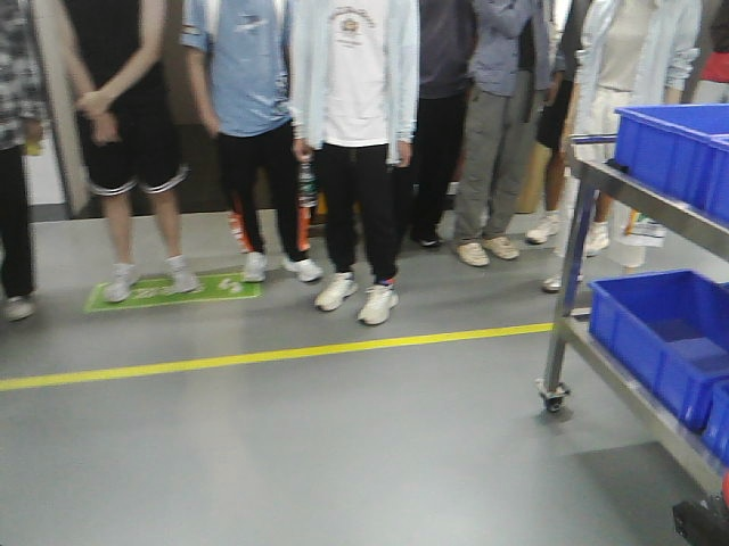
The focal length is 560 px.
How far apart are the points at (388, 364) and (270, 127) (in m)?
1.133
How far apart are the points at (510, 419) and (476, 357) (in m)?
0.360
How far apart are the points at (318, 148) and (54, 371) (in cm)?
136.5
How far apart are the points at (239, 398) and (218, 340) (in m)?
0.351
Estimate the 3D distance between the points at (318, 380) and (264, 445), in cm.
36.8
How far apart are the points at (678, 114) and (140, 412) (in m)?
1.943
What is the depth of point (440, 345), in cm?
230.7
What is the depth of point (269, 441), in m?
1.818
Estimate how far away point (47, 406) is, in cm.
195.3
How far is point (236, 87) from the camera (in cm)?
240.1
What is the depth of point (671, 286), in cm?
168.6
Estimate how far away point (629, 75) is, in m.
2.189
